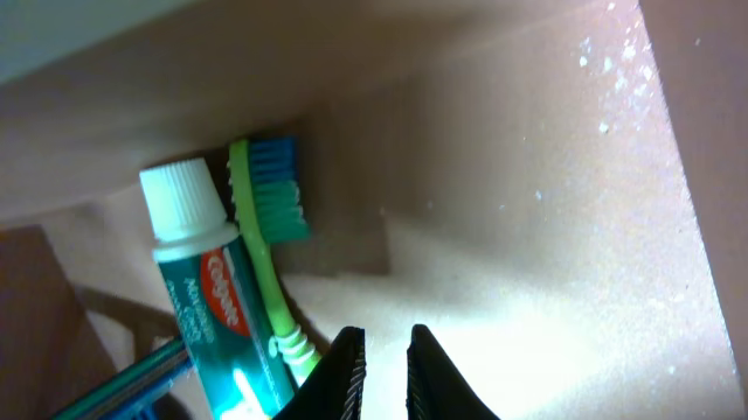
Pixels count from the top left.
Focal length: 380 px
Question: Looking down from my wrist, is the toothbrush at column 271, row 221 off to my left?
A) No
B) Yes
Answer: B

Question: What is the forward (approach-axis) distance from the jaw tips to the toothbrush at column 271, row 221? Report lengths in cm.
Answer: 2.4 cm

Question: For the fingertips to meet the green toothpaste tube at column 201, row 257, what sideways, vertical and forward/back shift is required?
A) left 4.4 cm, up 1.9 cm and forward 1.0 cm
B) right 4.4 cm, up 1.9 cm and forward 1.0 cm
Answer: A

Question: Say whether I should move up or down, in my camera's view, to point at the toothbrush at column 271, row 221.
A) up
B) down
Answer: A

